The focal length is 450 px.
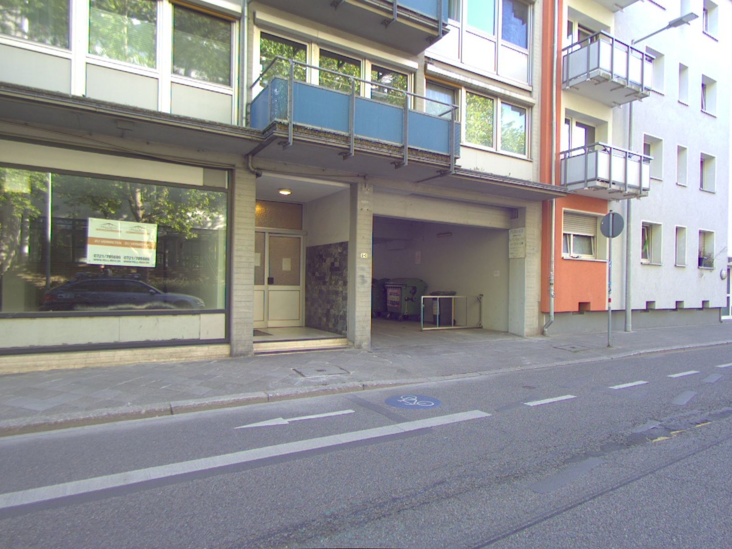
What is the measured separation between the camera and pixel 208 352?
7955 millimetres

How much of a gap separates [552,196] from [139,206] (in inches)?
422

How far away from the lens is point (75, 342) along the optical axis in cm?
693

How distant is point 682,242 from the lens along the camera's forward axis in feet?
53.9

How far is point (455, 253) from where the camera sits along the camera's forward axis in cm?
1461

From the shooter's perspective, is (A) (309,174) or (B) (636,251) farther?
(B) (636,251)

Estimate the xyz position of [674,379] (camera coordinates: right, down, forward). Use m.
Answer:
(4.98, 1.63, 7.41)

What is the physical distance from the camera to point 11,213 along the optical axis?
34.5ft

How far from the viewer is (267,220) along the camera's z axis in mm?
11003

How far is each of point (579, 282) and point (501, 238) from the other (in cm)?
262

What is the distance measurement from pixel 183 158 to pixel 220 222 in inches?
55.8

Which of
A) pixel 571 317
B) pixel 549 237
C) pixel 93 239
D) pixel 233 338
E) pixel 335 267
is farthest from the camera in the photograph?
pixel 571 317

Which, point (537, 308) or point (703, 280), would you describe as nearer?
point (537, 308)

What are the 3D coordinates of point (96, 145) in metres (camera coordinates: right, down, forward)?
(-4.32, -1.99, 7.10)

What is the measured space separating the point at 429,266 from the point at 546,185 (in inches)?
213

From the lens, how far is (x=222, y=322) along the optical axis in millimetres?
8079

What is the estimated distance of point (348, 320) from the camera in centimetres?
954

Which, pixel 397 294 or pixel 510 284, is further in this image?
pixel 397 294

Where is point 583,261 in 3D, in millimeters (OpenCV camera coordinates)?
(6364, -357, 13367)

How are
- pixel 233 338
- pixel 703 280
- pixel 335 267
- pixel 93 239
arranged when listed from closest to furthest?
pixel 93 239
pixel 233 338
pixel 335 267
pixel 703 280

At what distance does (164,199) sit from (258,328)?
3.48 m

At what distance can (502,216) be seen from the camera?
12.7 meters

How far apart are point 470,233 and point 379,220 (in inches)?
135
